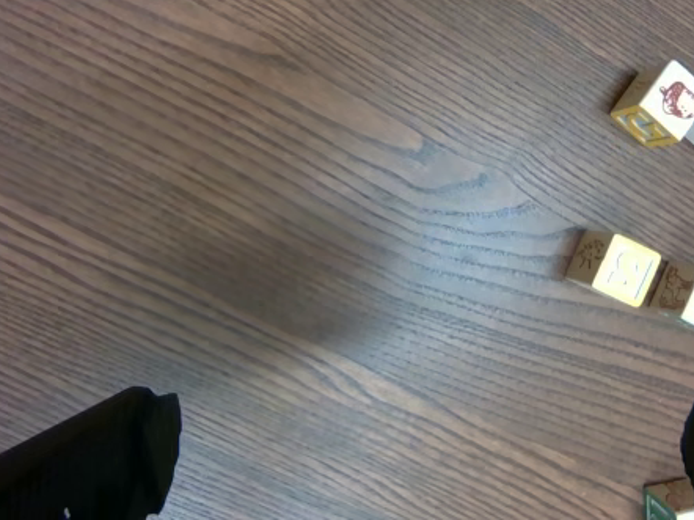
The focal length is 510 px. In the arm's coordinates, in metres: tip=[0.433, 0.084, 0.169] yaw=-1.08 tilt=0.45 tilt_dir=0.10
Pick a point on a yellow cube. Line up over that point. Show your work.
Yellow cube: at (614, 266)
Spot straight below the gripper: (348, 287)
Error right in the image ≈ 0.133 m
Error up in the image ≈ 0.013 m
Image right, in the arm's axes = (cos(yaw), sin(yaw)) = (cos(-1.08), sin(-1.08)) = (0.471, -0.882)
Image up, in the arm's axes = (-sin(yaw), cos(yaw)) = (0.882, 0.471)
Move = error right × image right + error up × image up = 0.133 × (0.471, -0.882) + 0.013 × (0.882, 0.471) = (0.074, -0.111) m
Target = tip + move = (0.433, 0.084) + (0.074, -0.111) = (0.507, -0.027) m
Distance to move = √(0.074² + (-0.111)²) = 0.133 m
Lined up before moving (within 0.02 m)? 0.133 ≥ 0.02, so no
